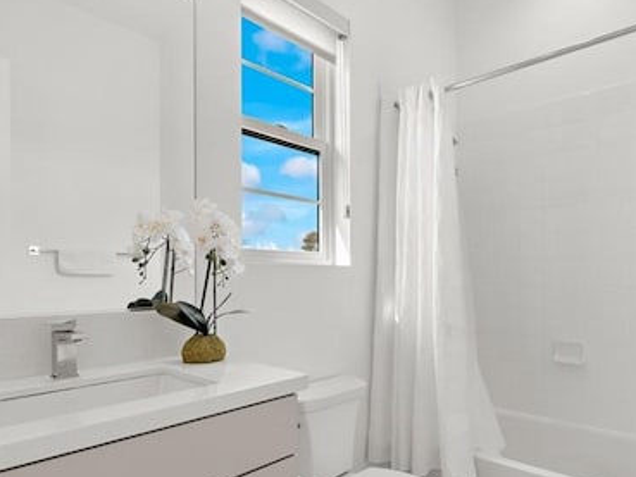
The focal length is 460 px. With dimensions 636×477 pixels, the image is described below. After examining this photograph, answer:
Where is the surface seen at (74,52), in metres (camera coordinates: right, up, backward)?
(-0.63, 0.50, -1.46)

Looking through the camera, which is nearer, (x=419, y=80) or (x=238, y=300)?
(x=238, y=300)

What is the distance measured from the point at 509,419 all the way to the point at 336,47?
2098 millimetres

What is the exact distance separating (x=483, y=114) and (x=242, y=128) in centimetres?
156

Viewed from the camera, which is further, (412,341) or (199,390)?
(412,341)

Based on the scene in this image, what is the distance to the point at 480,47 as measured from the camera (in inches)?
108

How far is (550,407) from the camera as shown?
2236 mm

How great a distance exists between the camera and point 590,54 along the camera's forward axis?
7.41 feet

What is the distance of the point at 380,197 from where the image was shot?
7.07ft

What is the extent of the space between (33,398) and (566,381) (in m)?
2.22

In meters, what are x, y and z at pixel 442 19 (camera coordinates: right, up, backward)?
(0.74, 1.27, -2.73)

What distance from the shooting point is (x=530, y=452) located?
7.30 ft

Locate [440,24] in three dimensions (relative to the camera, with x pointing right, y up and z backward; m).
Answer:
(0.73, 1.24, -2.71)

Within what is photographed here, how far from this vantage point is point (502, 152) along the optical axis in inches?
102

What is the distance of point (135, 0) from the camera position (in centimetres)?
157

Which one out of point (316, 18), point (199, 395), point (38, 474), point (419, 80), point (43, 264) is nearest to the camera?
point (38, 474)

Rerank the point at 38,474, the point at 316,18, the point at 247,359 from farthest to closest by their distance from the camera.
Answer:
1. the point at 316,18
2. the point at 247,359
3. the point at 38,474

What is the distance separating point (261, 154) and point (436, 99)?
796 mm

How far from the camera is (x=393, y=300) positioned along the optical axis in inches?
83.2

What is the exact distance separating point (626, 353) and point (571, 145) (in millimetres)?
1116

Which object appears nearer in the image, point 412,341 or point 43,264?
point 43,264

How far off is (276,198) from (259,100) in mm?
388

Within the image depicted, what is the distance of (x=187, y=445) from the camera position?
0.99m
